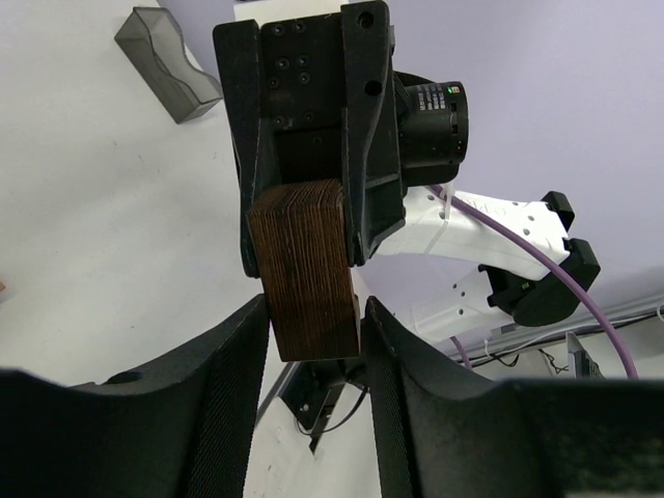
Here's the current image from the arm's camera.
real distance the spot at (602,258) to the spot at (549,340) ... 0.187 meters
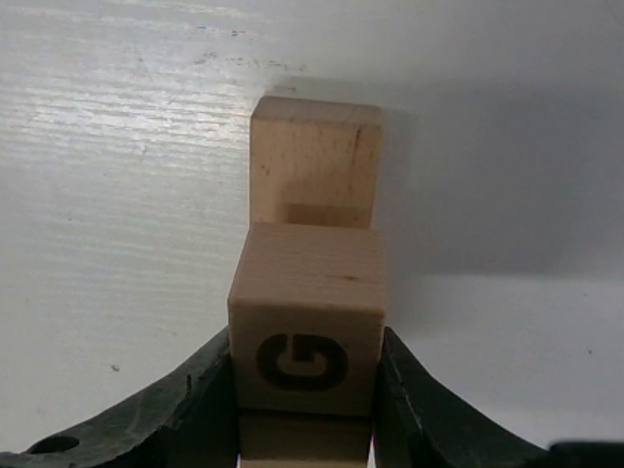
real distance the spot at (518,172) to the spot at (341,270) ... 0.059 meters
